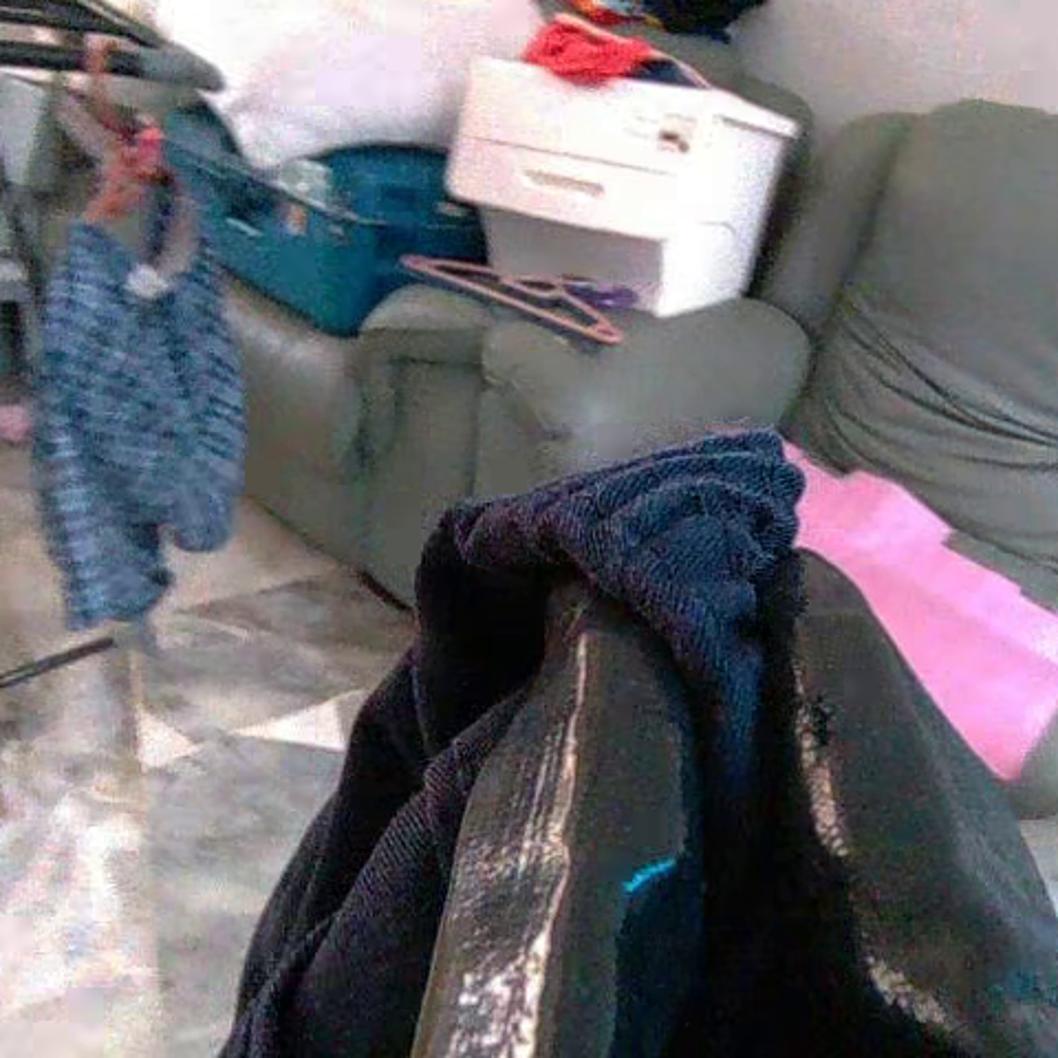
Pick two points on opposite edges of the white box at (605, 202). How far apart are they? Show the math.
Actual size ≈ 25.7 cm
Edges: (584, 279), (640, 80)
Size in pixels = √((640 - 584)² + (279 - 80)²) = 207 px
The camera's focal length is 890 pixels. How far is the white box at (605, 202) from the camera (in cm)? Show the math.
Distance = focal length × actual size / size in pixels = 890 × 25.7 / 207 = 110.5 cm
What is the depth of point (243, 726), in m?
1.17
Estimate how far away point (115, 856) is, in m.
0.98
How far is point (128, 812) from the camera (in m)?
1.03
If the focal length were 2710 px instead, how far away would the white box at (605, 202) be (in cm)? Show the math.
Distance = focal length × actual size / size in pixels = 2710 × 25.7 / 207 = 336.5 cm
